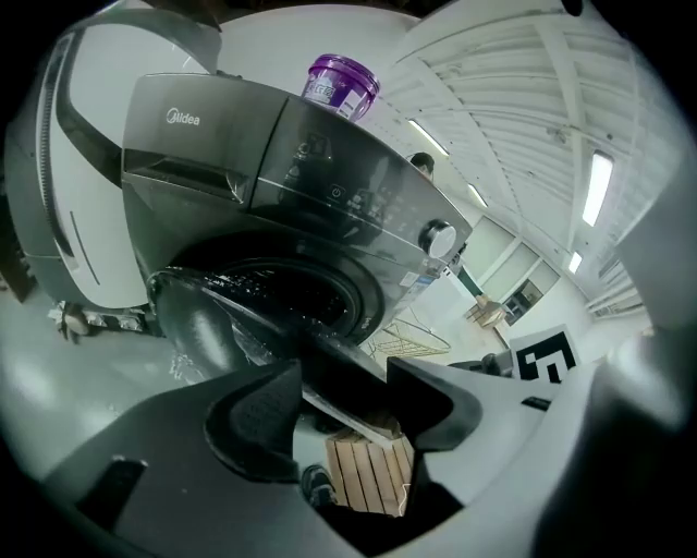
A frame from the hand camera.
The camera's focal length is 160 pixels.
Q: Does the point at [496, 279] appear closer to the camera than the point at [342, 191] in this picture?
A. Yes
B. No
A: B
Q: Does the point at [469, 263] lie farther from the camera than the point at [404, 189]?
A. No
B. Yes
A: B
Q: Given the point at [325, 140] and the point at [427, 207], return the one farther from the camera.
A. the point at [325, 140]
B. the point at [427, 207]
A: B
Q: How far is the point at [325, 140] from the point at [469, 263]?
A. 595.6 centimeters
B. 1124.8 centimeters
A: A
